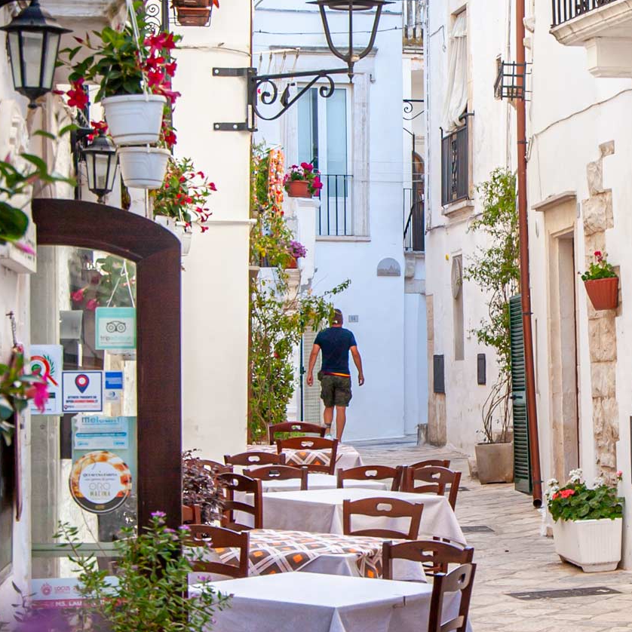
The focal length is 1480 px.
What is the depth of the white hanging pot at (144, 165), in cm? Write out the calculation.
Edge pixels: (117, 152), (170, 152)
True span: about 28.0 cm
Span in the image = 170 - 117 = 53 px
Distance from the camera = focal length * true span / span in the image = 1480 * 28.0 / 53 = 781.9 cm
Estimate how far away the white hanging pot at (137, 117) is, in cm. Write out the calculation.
Edge pixels: (101, 104), (165, 104)
True span: about 27.9 cm
Span in the image = 165 - 101 = 64 px
Distance from the camera = focal length * true span / span in the image = 1480 * 27.9 / 64 = 645.2 cm
